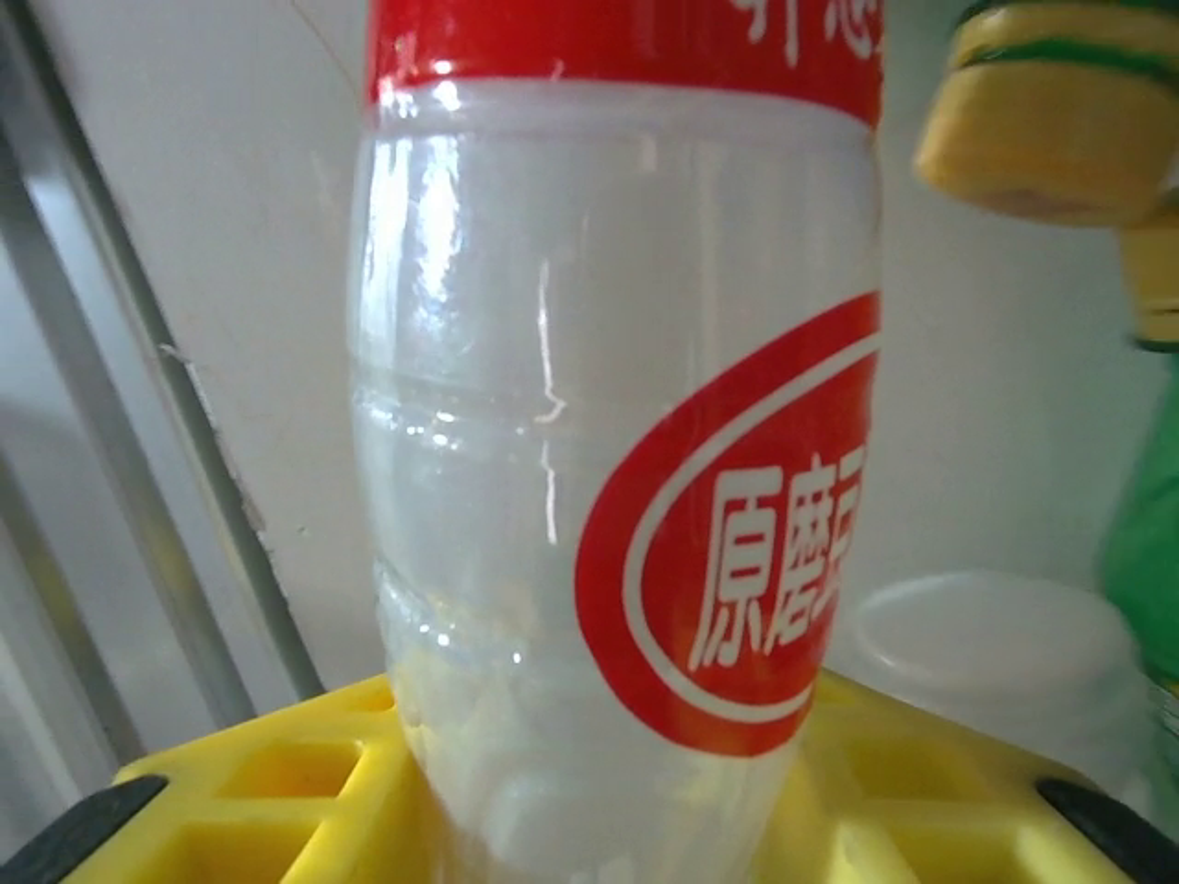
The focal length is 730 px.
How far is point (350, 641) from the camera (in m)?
0.155
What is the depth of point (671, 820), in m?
0.056
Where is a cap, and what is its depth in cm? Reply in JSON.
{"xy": [813, 50], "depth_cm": 4.9}
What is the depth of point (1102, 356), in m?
0.130
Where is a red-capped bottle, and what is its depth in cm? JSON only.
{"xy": [616, 308], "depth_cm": 4.9}
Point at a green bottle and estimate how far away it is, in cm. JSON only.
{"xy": [1139, 562], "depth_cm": 10.8}
